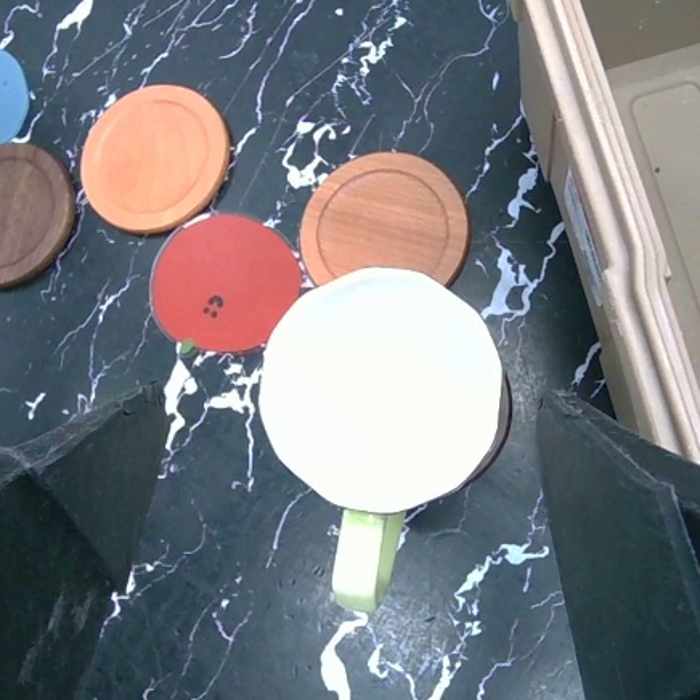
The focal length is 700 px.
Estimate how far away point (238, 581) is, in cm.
34.7
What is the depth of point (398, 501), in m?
0.23
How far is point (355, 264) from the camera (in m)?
0.36
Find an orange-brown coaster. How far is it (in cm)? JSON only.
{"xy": [156, 150], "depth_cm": 39.7}
